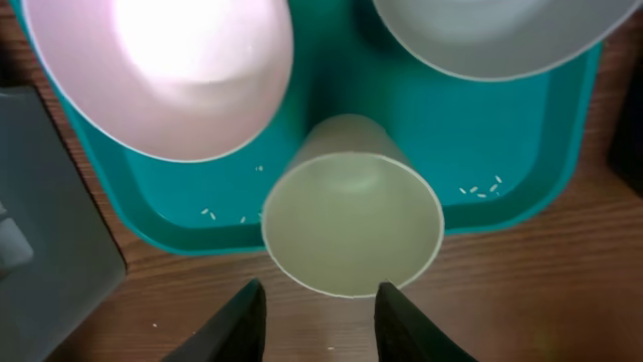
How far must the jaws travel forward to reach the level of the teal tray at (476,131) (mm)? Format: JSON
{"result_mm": 126}
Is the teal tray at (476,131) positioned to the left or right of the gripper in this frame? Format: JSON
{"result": "right"}
